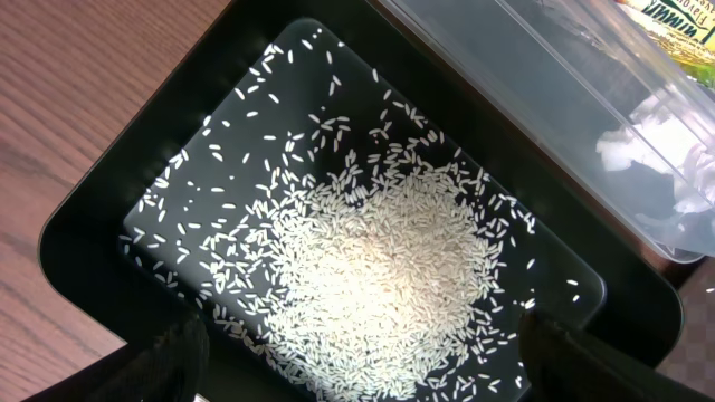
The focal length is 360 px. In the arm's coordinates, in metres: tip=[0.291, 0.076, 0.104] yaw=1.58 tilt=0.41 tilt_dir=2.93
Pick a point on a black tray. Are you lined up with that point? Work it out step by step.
Black tray: at (93, 277)
Spot straight below the gripper: (340, 251)
Offset right in the image ≈ -0.130 m
Offset up in the image ≈ -0.013 m
Image right, in the arm's axes = (cos(yaw), sin(yaw)) = (cos(1.58), sin(1.58)) = (-0.009, 1.000)
Image up, in the arm's axes = (-sin(yaw), cos(yaw)) = (-1.000, -0.009)
Move = offset right × image right + offset up × image up = -0.130 × (-0.009, 1.000) + (-0.013) × (-1.000, -0.009) = (0.014, -0.130) m
New position = tip + move = (0.291, 0.076) + (0.014, -0.130) = (0.305, -0.054) m
Distance to move = √(0.014² + (-0.130)²) = 0.131 m
Lined up (within 0.02 m)? 0.131 ≥ 0.02, so no
